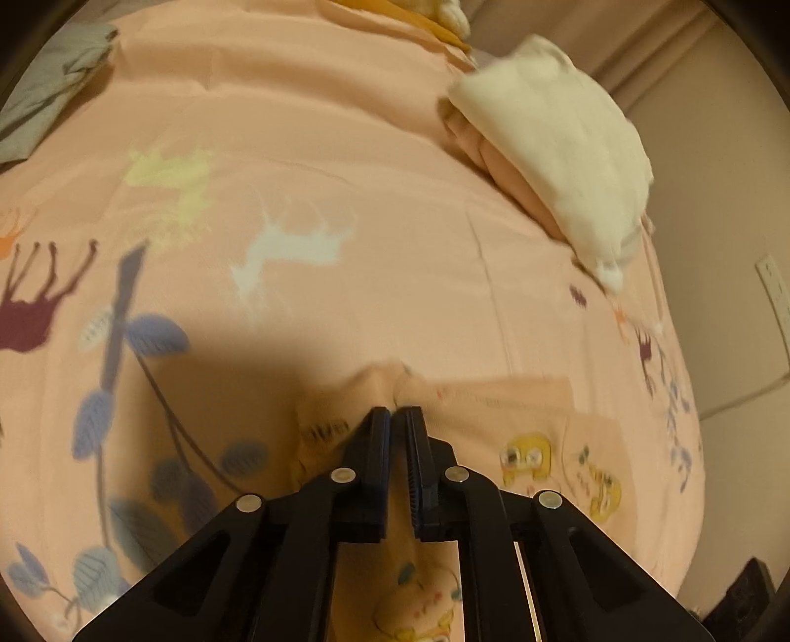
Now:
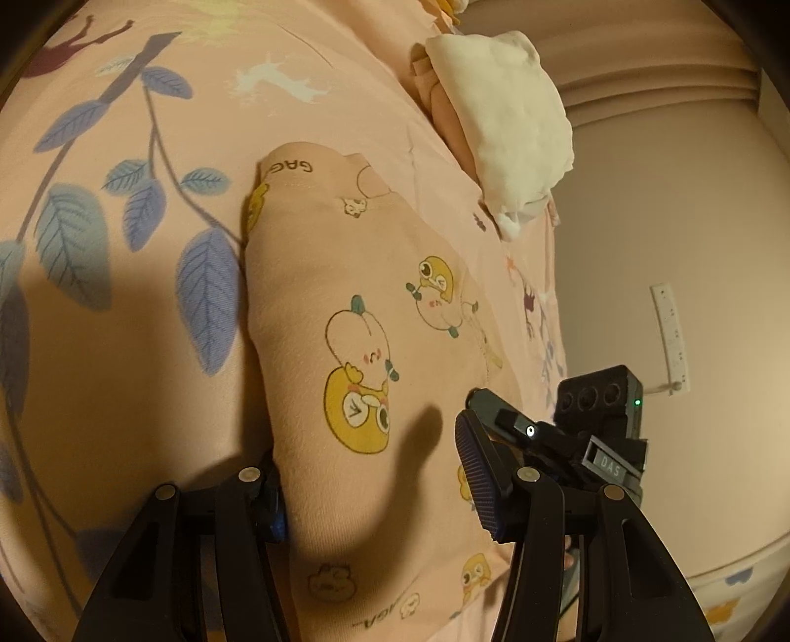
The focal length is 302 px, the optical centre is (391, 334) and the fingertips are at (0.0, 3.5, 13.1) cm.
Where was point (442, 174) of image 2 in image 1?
[524, 261]
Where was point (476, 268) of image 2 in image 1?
[583, 364]
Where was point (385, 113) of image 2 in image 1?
[435, 215]
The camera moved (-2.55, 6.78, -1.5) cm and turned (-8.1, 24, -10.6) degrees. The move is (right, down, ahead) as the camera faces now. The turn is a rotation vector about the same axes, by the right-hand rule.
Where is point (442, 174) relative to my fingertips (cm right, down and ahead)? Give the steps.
Match in image 1: (524, 261)
Lens distortion: too large to triangulate
Estimated depth ≈ 25.0 cm
Right of the camera ≈ 4.7 cm
Down from the camera ≈ -14.9 cm
Offset = (right, down, depth) - fingertips = (4.7, -14.9, 25.0) - (0.0, 3.5, 13.1) = (4.7, -18.4, 11.9) cm
Between the fingers? no
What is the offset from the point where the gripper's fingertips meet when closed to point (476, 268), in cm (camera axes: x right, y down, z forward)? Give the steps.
Match in image 1: (583, 364)
Lens distortion: too large to triangulate
Estimated depth ≈ 26.1 cm
Right of the camera ≈ 7.7 cm
Down from the camera ≈ -6.0 cm
Offset = (right, down, depth) - fingertips = (7.7, -6.0, 26.1) - (0.0, 3.5, 13.1) = (7.7, -9.5, 13.0) cm
Between the fingers? no
